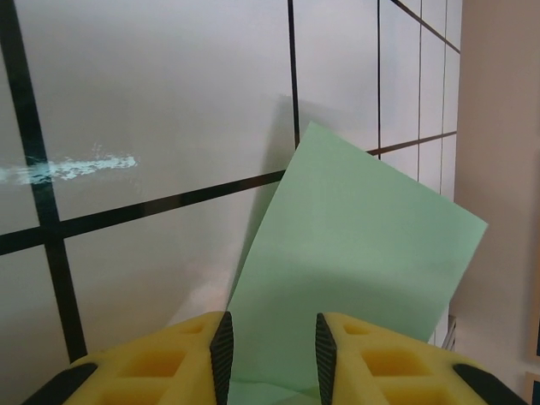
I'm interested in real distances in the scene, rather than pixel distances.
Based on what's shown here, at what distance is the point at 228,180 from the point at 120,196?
0.128ft

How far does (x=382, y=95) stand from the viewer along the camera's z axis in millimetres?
223

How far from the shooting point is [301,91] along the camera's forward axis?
0.15m

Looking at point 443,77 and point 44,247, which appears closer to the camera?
point 44,247

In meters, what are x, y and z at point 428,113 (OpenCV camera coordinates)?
(0.152, -0.085, 0.324)

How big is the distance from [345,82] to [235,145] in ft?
0.30

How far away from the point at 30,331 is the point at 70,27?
0.07m

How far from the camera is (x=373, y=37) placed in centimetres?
20.6

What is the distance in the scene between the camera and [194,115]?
10.2 cm

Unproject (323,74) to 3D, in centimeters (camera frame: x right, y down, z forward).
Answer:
(2.5, -6.1, 16.0)

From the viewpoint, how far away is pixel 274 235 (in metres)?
0.13

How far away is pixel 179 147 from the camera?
98 millimetres

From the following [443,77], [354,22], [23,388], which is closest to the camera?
[23,388]

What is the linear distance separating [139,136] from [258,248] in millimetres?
61

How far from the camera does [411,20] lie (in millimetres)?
261

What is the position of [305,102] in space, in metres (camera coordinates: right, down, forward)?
(0.016, -0.044, 0.151)

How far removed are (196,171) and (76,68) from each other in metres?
0.04

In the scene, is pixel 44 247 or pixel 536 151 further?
pixel 536 151

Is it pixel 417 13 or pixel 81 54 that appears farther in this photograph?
pixel 417 13

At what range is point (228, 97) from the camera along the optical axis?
11.3cm

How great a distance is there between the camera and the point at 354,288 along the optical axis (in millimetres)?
141

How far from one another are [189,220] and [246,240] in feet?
0.09

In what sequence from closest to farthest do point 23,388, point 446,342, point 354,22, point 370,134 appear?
point 23,388 < point 354,22 < point 370,134 < point 446,342
